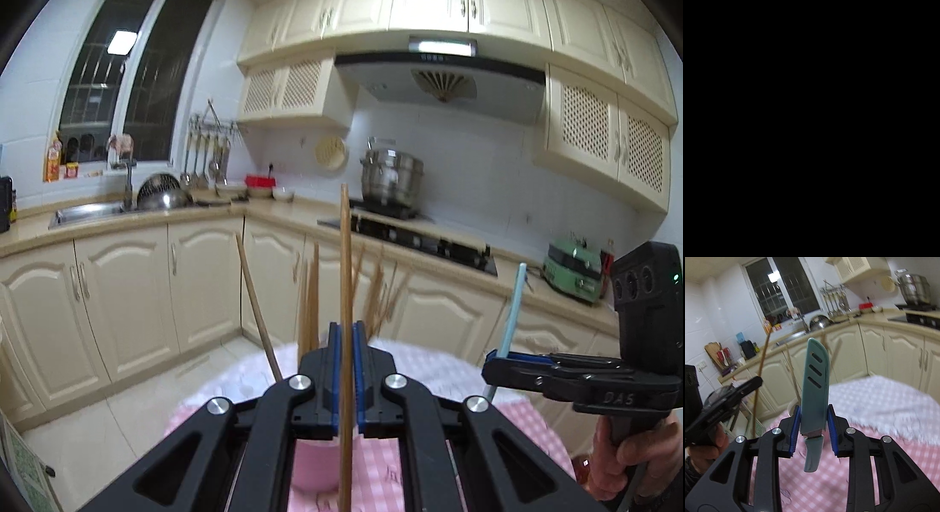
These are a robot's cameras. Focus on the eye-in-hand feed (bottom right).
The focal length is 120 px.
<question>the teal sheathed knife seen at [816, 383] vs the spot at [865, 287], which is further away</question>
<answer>spot at [865, 287]</answer>
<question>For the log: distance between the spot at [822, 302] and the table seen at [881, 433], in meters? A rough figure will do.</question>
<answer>1.79</answer>
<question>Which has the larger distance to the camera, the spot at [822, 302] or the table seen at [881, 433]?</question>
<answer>spot at [822, 302]</answer>
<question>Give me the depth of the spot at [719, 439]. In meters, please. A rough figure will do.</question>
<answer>0.13</answer>
